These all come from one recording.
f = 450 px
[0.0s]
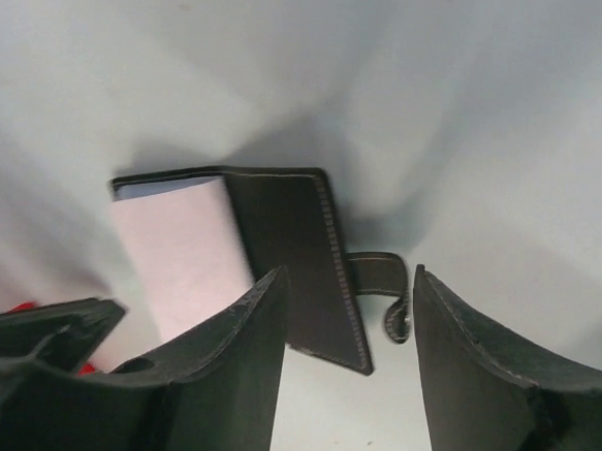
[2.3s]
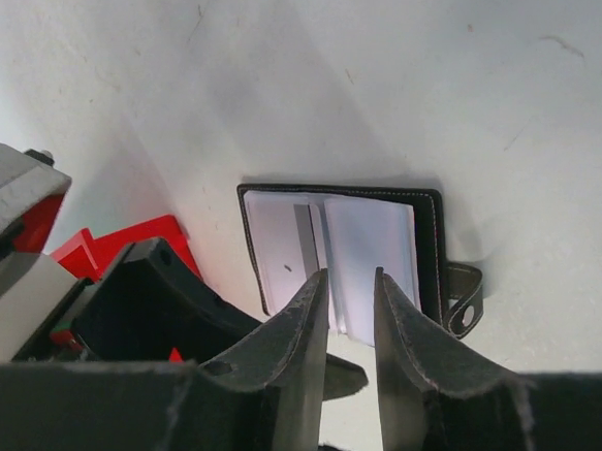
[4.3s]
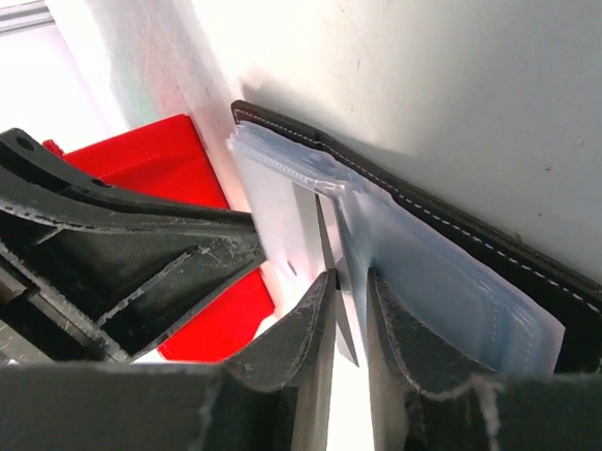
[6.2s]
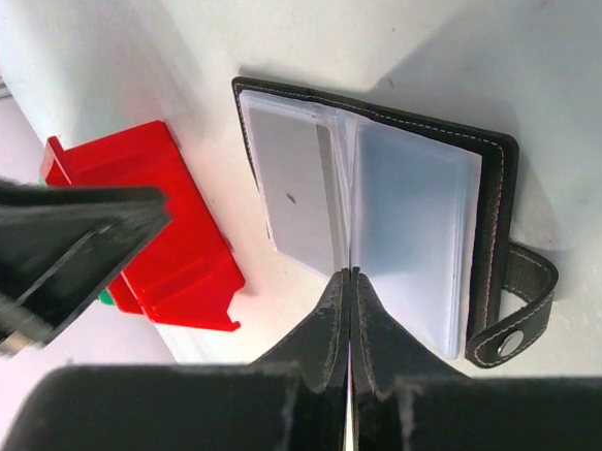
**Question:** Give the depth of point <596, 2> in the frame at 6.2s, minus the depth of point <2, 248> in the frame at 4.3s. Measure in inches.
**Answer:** -2.8 in

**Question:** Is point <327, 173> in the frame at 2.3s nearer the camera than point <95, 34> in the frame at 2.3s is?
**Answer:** Yes

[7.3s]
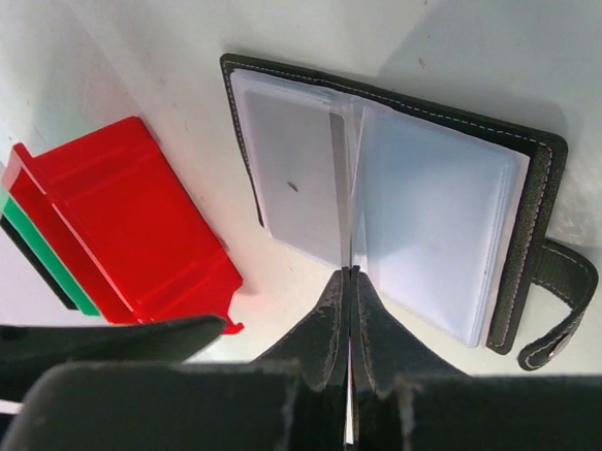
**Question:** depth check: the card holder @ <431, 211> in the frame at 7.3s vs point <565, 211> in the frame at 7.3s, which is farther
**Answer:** The card holder @ <431, 211> in the frame at 7.3s

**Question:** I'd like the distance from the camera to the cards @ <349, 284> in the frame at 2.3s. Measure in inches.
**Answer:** 11.2 in

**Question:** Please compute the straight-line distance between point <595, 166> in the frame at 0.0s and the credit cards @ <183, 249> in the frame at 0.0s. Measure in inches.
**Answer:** 7.7 in

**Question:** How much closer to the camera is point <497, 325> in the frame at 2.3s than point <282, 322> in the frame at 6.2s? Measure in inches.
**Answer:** 5.2 in

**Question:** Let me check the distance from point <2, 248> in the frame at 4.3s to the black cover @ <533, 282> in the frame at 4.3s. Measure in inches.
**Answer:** 6.9 in

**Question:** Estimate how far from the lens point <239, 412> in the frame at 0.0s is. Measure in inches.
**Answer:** 3.3 in

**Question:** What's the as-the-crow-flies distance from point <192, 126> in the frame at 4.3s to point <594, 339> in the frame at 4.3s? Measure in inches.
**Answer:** 10.0 in

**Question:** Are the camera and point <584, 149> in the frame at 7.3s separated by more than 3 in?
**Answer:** Yes

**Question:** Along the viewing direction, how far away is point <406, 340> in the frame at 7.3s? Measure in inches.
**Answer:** 3.4 in

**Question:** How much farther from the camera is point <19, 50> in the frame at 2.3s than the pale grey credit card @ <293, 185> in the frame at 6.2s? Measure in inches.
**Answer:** 11.7 in

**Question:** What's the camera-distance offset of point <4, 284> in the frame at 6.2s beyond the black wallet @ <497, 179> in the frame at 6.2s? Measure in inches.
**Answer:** 3.5 in

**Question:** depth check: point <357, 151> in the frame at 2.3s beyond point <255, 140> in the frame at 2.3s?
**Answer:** No

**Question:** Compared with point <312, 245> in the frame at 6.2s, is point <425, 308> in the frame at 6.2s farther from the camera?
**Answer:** No

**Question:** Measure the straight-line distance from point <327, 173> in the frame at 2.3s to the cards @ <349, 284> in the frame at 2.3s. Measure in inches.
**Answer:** 2.9 in

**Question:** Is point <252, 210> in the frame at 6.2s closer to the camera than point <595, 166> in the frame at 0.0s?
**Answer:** No

